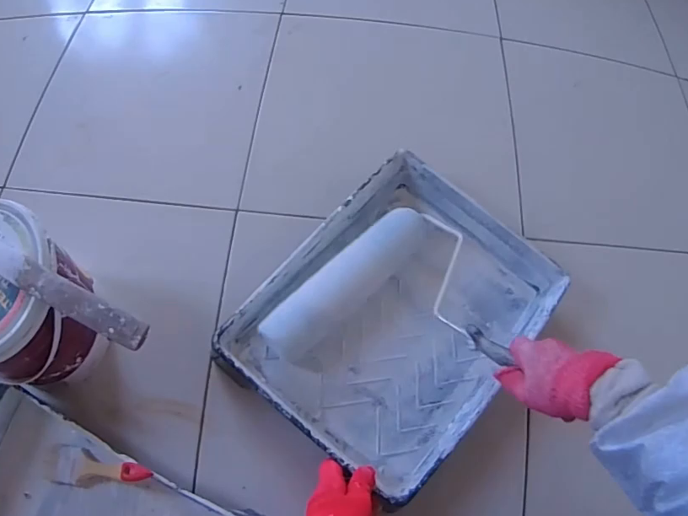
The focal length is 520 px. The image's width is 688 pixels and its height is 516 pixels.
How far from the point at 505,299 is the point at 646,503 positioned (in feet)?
1.16

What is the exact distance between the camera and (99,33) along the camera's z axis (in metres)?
0.82

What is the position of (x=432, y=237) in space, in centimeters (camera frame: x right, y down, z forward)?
(11.5, -2.6, 67.0)

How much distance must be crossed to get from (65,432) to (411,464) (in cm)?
41.9

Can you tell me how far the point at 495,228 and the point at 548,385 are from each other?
0.890ft

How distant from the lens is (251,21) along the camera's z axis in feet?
2.75

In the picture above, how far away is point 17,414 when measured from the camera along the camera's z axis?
1.828 ft

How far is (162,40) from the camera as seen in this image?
0.82 metres

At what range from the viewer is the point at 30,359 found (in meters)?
0.47

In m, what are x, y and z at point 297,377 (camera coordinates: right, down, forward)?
(-0.053, 0.137, 0.586)

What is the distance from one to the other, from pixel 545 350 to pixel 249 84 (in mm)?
591

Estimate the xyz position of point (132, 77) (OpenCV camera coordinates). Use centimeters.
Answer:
(-35.6, -29.8, 78.3)

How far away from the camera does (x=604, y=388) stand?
14.86 inches

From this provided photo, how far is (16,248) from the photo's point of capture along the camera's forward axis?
1.470ft

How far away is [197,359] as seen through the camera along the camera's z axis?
61.5 cm

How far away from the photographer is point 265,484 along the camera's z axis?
1.882 feet

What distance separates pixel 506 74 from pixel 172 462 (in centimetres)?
78.2

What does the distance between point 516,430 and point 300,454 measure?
0.27m
